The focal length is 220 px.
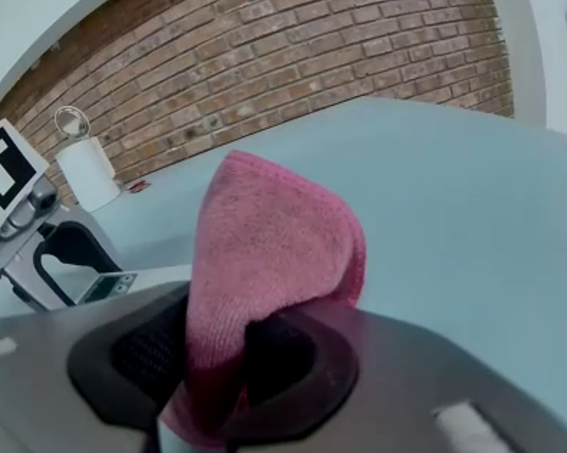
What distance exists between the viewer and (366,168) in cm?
28.2

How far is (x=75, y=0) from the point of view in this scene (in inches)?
8.63

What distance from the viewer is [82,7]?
0.849 ft

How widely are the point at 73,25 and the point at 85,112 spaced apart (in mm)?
350

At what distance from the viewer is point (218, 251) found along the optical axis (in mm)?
92

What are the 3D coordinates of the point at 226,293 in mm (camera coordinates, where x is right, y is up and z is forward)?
(-21, -27, 84)

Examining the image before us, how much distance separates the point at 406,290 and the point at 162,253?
253mm

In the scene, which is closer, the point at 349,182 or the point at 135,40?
the point at 349,182

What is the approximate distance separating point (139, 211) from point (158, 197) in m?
0.059

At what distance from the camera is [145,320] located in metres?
0.064

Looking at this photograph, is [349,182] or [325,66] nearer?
[349,182]

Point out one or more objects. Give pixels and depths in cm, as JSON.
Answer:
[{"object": "folded pink cloth", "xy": [272, 237], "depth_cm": 9.5}]

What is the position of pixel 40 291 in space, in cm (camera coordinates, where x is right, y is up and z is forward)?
(-18.1, -6.7, 10.6)

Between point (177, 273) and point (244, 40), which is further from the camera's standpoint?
point (244, 40)

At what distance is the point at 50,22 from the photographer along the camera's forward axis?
223 mm

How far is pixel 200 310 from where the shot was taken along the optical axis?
8.4cm

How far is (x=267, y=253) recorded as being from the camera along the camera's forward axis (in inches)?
3.61

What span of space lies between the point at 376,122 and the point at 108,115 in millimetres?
868
